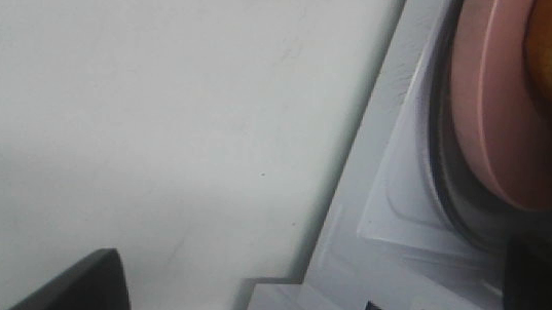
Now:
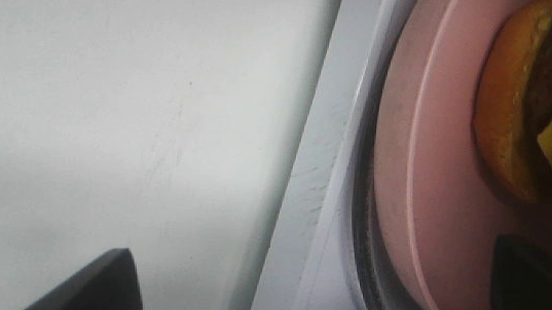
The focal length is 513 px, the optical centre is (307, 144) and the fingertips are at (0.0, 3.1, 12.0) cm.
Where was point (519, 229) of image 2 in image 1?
[551, 140]
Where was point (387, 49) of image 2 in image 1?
out of view
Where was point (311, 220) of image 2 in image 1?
[398, 101]
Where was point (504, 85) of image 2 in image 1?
out of view
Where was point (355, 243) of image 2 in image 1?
[429, 124]
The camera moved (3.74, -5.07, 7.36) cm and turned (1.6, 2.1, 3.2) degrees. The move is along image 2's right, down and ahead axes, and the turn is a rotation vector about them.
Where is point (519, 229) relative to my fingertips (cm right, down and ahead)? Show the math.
Match in image 1: (551, 140)
Lens distortion: small
Corrected for the turn = (551, 140) rotated by (-1.6, -2.1, -3.2) degrees = (528, 141)
Disparity in y = 141 - 229 = -88 px
Pixels from centre = 141 - 144 = -3 px
Depth = (focal length * move down - pixels from centre * move ahead) / disparity = (513 * (-5.07) - (-3) * 7.36) / (-88) = (-2600.91 - (-22.08)) / (-88) = -2578.83 / (-88) = 29.3 cm
Right of the camera = (x - centre x) * depth / focal length = (519 - 307) * 29.3 / 513 = 12.1 cm
Down from the camera = (y - centre y) * depth / focal length = (229 - 144) * 29.3 / 513 = 4.9 cm
From the fingertips = (right, down, depth) - fingertips = (12.1, 4.9, 29.3) - (0.0, 3.1, 12.0) = (12.1, 1.8, 17.3) cm
Between the fingers? no
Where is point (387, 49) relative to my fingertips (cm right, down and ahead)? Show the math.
Match in image 1: out of view, so can't triangulate
Estimated depth ~ 21.4 cm
Right of the camera = (x - centre x) * depth / focal length = (387 - 307) * 21.4 / 513 = 3.3 cm
Down from the camera = (y - centre y) * depth / focal length = (49 - 144) * 21.4 / 513 = -4.0 cm
From the fingertips = (right, down, depth) - fingertips = (3.3, -4.0, 21.4) - (0.0, 3.1, 12.0) = (3.3, -7.1, 9.4) cm
Between the fingers? no
